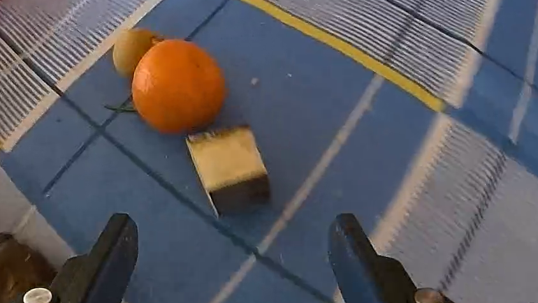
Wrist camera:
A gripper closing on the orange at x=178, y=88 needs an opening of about 4.0 centimeters.
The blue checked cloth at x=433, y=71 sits 18.6 centimeters from the camera.
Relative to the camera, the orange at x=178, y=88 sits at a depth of 15.9 centimeters.
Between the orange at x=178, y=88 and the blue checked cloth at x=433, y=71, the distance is 13.1 centimeters.
